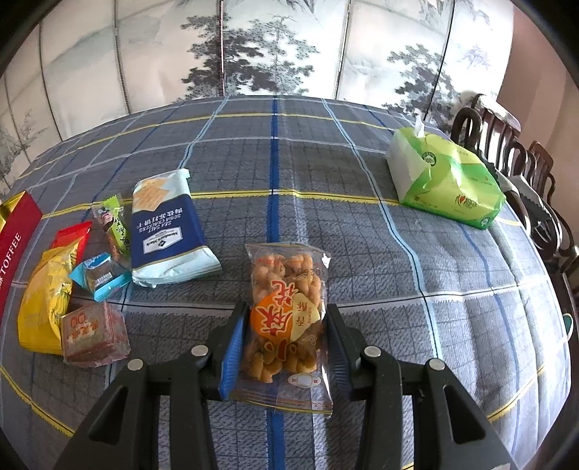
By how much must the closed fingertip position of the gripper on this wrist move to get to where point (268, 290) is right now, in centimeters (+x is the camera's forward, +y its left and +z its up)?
(-1.8, 1.0, 1.6)

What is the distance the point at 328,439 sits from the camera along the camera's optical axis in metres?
0.083

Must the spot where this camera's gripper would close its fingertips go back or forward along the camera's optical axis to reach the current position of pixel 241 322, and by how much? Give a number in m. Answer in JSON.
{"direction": "back", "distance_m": 0.030}

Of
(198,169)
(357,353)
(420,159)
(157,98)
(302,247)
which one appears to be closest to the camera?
(357,353)

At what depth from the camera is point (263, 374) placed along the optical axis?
0.094 meters

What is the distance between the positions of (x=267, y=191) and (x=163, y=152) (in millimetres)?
169

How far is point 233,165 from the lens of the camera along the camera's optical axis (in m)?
0.219

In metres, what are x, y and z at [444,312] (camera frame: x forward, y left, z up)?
(0.125, -0.114, -0.045)

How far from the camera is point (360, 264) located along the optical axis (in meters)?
0.148

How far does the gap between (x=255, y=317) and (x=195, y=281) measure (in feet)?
0.188

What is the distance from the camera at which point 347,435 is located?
83 mm

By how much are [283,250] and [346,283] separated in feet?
0.151

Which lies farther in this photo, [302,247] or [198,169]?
[198,169]

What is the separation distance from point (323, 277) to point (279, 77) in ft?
3.076

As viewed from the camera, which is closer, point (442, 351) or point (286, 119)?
point (442, 351)

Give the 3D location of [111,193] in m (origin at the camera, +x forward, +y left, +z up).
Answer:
(0.189, 0.196, 0.064)

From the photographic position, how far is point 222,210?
0.176m

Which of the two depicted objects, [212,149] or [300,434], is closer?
[300,434]

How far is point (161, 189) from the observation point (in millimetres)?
168

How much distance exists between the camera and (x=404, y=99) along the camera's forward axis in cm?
77.8

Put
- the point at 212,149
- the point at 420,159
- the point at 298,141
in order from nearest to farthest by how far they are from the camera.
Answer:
the point at 420,159 → the point at 212,149 → the point at 298,141

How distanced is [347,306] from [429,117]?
1239 millimetres

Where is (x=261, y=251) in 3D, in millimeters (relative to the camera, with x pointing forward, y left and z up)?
(132, 14, -1)

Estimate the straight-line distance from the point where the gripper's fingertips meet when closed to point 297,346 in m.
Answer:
0.034

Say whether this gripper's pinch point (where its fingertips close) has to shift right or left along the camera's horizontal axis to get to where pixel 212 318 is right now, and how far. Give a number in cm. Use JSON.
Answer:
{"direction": "left", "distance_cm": 4.4}

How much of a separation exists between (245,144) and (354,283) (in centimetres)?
21.1

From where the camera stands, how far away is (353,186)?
20.8 centimetres
